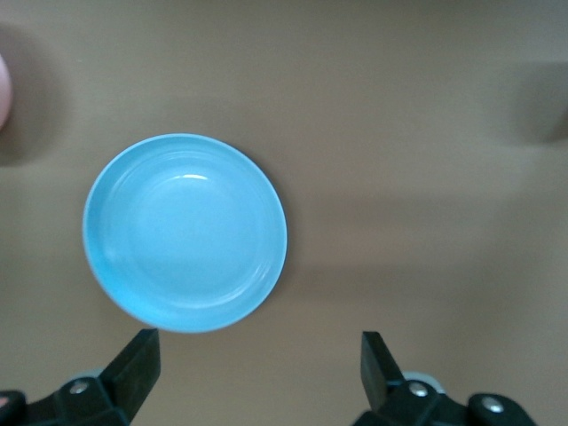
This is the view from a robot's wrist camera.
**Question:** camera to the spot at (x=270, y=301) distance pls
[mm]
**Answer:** 373

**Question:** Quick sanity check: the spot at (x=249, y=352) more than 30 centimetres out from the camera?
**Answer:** yes

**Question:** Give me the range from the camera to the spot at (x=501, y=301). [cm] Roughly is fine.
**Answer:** 37

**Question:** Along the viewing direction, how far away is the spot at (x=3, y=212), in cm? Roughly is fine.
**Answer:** 36

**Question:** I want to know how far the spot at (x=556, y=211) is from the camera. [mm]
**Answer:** 356

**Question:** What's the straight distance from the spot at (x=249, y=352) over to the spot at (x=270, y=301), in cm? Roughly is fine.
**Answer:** 7

